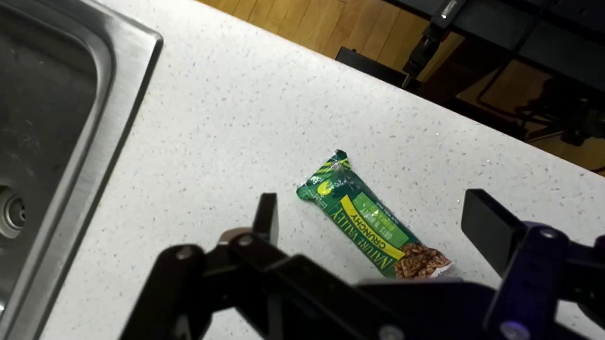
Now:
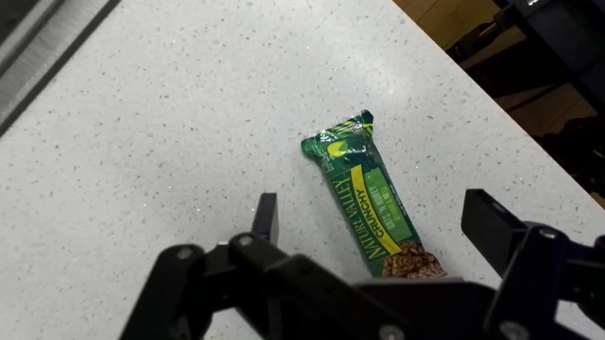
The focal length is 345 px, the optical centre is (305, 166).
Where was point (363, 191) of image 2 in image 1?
[356, 215]
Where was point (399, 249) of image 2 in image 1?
[402, 253]
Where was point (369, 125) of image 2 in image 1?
[345, 160]
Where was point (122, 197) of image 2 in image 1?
hidden
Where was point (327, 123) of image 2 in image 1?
[312, 168]
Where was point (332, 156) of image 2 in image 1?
[322, 195]
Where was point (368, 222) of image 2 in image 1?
[370, 238]
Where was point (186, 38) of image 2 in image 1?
[186, 141]
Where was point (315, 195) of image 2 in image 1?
[323, 229]
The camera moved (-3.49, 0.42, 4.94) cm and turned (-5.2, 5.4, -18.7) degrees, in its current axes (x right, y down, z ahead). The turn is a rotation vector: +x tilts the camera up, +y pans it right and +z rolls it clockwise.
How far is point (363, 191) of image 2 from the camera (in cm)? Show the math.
Match in image 1: (356, 215)
Lens distortion: small
With the camera's turn undone = (356, 215) rotated by (5.2, -5.4, 18.7) degrees = (310, 192)
Shift in x = 310 - 363 = -53 px
Pixels from centre = 310 - 305 = 5 px
Depth = (focal length * move right - pixels from centre * move ahead) / shift = (345 * (-3.49) - 5 * 4.94) / (-53) = (-1204.05 - 24.7) / (-53) = -1228.75 / (-53) = 23.2 cm
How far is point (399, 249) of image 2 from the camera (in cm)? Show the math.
Match in image 1: (402, 253)
Lens distortion: small
With the camera's turn undone = (402, 253) rotated by (5.2, -5.4, 18.7) degrees = (340, 240)
Shift in x = 340 - 399 = -59 px
Pixels from centre = 340 - 305 = 35 px
Depth = (focal length * move right - pixels from centre * move ahead) / shift = (345 * (-3.49) - 35 * 4.94) / (-59) = (-1204.05 - 172.9) / (-59) = -1376.95 / (-59) = 23.3 cm
